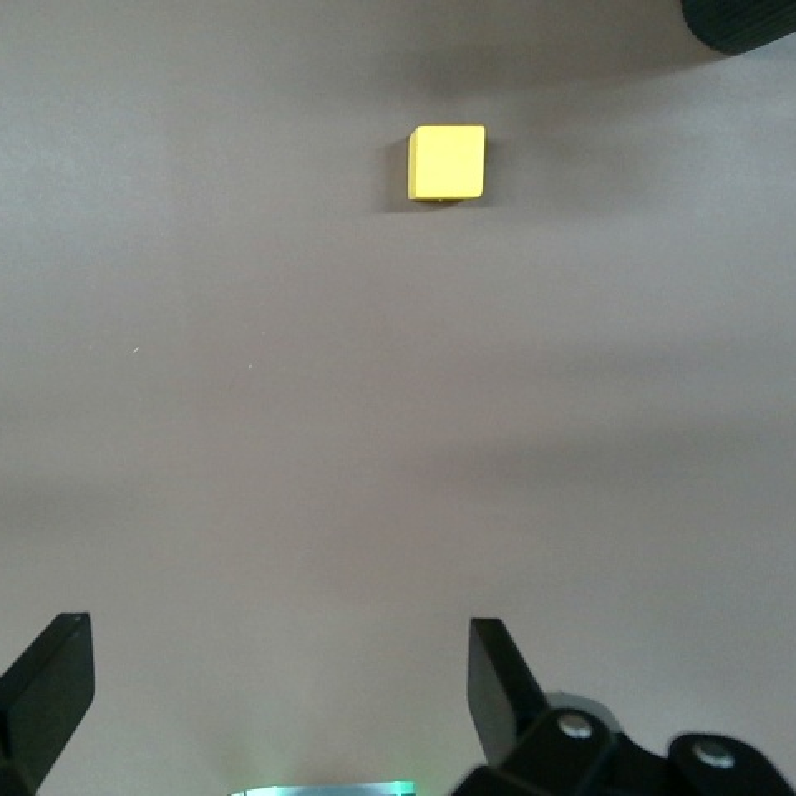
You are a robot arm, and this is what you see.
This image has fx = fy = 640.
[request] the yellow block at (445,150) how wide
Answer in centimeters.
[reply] 5.5 centimeters
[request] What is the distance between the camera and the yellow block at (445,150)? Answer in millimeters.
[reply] 467 millimeters
